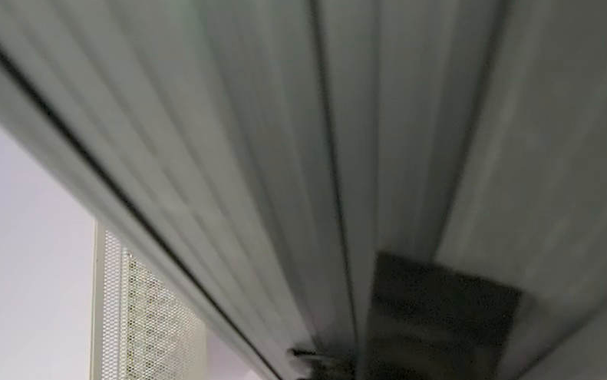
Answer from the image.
Q: Roughly how far is point (80, 195) from point (31, 196) in the actual scene? A rough figure will do. Answer in a sentence.
A: Measured point to point, point (80, 195) and point (31, 196) are 0.72 m apart.
Q: If you measured from the camera, would point (80, 195) or point (37, 254) be closer? Answer in a sentence.
A: Point (80, 195) and point (37, 254) differ in depth, and the closer of them is point (80, 195).
Q: Which has more distance from the camera: point (102, 312) or point (31, 196)? Answer in a sentence.
A: When point (31, 196) and point (102, 312) are compared by camera distance, the farther is point (31, 196).
Q: When you look at this picture and think about how far things are from the camera, which would you say is nearer, point (9, 351) or point (147, 323)? Answer in a sentence.
A: Of point (147, 323) and point (9, 351), the one nearer the lens is point (147, 323).
Q: Has point (13, 304) got more than 1 m of space between it and the camera? Reply YES or NO.
A: NO
